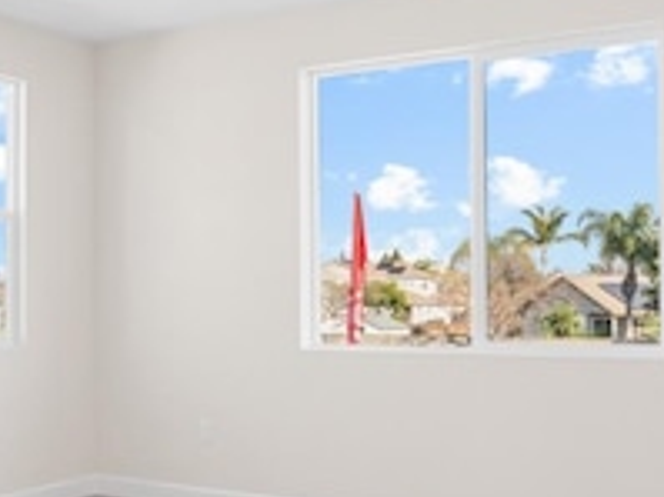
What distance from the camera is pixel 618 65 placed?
4901mm

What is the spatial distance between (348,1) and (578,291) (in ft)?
5.94

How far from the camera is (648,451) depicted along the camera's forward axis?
4.68m

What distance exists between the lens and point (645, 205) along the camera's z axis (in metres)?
4.81

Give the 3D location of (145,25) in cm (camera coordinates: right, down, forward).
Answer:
(-103, -122, 571)

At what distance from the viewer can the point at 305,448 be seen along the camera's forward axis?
542 centimetres

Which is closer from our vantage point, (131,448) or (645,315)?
(645,315)

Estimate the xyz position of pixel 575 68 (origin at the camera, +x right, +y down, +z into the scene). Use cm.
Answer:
(106, -80, 498)

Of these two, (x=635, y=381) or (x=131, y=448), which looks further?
(x=131, y=448)

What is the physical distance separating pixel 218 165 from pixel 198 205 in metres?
0.25

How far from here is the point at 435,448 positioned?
5115 millimetres

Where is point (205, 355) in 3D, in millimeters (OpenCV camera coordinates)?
(-704, 586, 5693)

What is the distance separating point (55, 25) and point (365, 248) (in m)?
2.07

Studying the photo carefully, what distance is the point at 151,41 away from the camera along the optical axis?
19.4 feet

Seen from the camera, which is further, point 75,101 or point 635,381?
point 75,101

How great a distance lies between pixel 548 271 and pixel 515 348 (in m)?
0.38

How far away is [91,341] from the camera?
5.99 meters

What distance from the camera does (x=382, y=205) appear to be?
546 cm

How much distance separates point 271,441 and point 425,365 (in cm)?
94

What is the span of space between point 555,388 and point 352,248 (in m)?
1.27

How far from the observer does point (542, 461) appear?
16.0ft
